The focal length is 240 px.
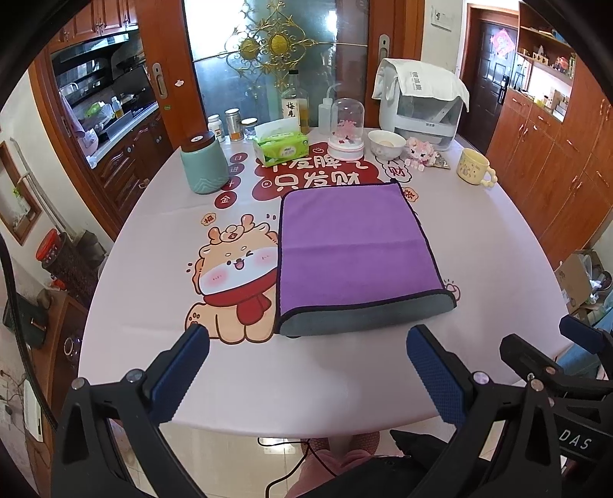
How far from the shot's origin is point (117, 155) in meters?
1.085

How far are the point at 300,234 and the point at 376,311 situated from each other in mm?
204

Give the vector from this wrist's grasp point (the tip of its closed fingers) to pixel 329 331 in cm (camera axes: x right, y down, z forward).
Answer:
(3.5, 7.0, 20.0)

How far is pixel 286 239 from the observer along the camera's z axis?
0.440 meters

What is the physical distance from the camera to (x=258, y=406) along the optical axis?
27.6cm

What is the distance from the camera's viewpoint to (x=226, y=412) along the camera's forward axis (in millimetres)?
268

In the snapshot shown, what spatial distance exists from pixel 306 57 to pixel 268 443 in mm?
1496

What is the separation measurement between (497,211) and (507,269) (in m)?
0.214

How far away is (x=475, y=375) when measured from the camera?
6.3 centimetres

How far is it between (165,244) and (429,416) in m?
0.589

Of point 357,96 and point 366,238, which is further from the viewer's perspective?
point 357,96

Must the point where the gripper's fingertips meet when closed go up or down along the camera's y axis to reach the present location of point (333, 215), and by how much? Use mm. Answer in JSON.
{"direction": "up", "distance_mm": 125}

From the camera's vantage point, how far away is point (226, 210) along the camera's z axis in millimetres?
505

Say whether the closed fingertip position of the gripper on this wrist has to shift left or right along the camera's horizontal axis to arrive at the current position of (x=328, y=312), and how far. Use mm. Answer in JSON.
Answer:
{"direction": "right", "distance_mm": 35}

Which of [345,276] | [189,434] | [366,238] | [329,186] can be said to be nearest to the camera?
[345,276]

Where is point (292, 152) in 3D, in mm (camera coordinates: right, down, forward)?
(-35, -291, 594)

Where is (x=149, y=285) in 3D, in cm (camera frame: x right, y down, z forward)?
(-30.7, 5.2, 39.3)

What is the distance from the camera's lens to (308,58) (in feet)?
1.899

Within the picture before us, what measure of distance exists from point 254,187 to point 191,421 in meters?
0.511

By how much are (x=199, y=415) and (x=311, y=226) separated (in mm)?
386

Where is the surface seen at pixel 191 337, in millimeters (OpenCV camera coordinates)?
(-51, 35, 94)

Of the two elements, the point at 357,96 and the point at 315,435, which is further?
the point at 357,96

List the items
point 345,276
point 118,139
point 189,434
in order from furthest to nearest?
point 118,139, point 189,434, point 345,276

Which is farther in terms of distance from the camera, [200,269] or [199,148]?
[199,148]

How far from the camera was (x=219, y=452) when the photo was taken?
73.9cm

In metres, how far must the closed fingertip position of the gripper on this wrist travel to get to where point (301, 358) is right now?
0.214

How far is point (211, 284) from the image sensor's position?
15.49 inches
